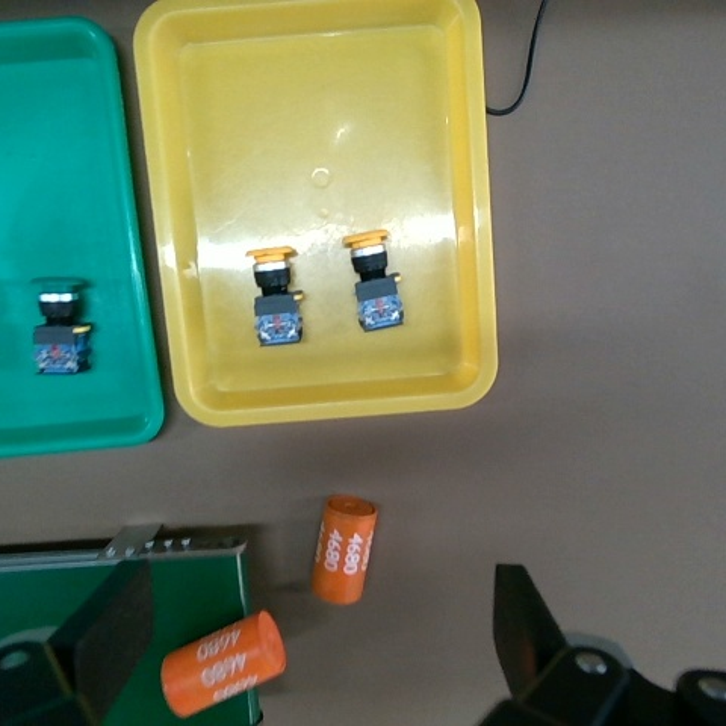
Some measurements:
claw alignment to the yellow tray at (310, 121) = 3.2 cm left; 22.1 cm up
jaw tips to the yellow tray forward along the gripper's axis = 34.1 cm
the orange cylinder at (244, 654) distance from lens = 44.6 cm
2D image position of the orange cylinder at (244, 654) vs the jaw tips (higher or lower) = lower
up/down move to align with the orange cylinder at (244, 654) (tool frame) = 19.3 cm down
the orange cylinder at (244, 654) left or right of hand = left
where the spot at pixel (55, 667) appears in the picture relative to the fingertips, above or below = below
